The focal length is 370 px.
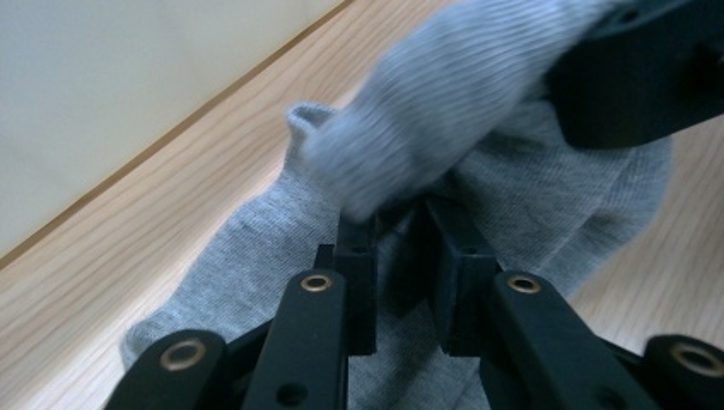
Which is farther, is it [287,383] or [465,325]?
[465,325]

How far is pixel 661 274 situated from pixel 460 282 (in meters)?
0.083

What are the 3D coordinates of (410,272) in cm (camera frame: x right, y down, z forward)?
(1.2, 1.6, 9.0)

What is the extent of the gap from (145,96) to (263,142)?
0.041 m

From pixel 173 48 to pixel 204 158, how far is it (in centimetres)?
3.8

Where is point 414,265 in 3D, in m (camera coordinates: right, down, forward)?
(0.013, 0.015, 0.091)

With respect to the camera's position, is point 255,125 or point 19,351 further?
point 255,125

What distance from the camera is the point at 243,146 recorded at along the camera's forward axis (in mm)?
140

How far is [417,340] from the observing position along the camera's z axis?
82 millimetres

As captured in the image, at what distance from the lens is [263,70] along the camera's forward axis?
0.162 m

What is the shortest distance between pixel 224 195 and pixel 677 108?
0.123m

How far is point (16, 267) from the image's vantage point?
120 millimetres

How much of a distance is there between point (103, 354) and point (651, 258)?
0.162 metres

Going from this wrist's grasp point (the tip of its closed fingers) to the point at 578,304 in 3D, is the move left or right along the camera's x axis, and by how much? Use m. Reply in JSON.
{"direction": "right", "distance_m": 0.050}

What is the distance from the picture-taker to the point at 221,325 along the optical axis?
8.6 cm

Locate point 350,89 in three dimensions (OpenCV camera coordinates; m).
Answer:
(-0.005, -0.048, 0.153)

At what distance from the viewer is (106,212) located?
12.9 cm

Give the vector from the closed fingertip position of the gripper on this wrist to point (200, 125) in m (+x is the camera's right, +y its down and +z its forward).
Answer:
(-0.074, -0.039, 0.034)

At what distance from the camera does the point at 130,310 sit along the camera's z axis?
0.110 metres

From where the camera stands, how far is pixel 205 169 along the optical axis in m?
0.136

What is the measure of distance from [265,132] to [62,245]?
0.257 feet

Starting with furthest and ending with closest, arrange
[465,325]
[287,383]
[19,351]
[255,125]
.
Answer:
[255,125] → [19,351] → [465,325] → [287,383]

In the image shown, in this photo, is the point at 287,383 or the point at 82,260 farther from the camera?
the point at 82,260

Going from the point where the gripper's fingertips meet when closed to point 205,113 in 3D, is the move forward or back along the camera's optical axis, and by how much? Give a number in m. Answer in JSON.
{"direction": "forward", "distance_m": 0.037}

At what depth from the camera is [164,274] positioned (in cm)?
11.6

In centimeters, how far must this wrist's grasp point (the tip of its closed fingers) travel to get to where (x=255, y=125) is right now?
7.2

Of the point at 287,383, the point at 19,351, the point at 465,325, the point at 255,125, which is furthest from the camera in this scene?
the point at 255,125
